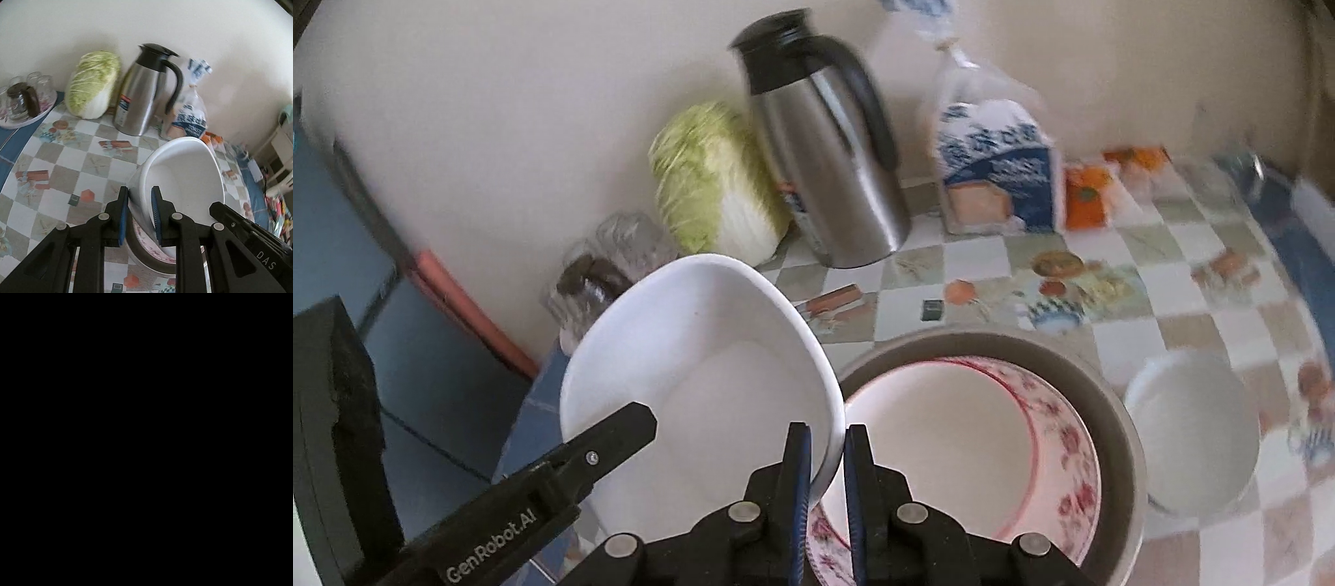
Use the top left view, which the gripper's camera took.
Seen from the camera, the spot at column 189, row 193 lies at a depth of 0.156 meters.
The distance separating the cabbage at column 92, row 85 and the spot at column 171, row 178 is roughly 0.296 meters.
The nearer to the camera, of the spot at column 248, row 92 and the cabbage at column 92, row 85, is the cabbage at column 92, row 85.
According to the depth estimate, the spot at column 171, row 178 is 0.158 meters from the camera.
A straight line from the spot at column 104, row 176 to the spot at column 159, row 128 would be 0.282 meters long.
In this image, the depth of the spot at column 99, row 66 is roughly 0.288 meters.
